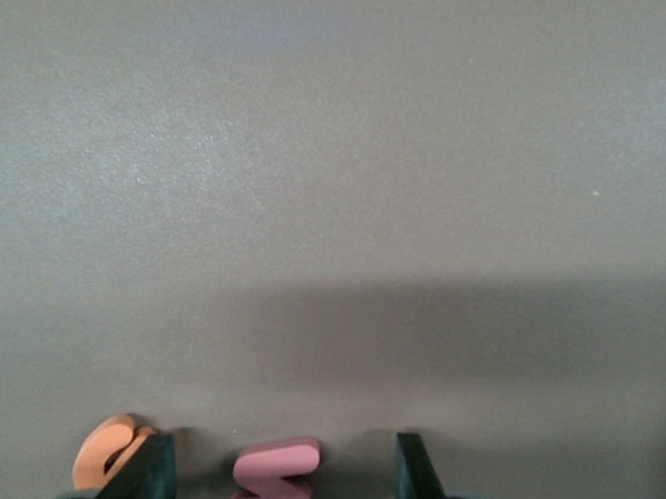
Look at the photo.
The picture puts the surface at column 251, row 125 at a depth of 16 cm.
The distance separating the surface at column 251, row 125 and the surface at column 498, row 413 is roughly 12 cm.
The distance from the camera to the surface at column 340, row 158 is 16 cm.
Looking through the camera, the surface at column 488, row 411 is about 16 cm away.
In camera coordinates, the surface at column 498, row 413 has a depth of 16 cm.
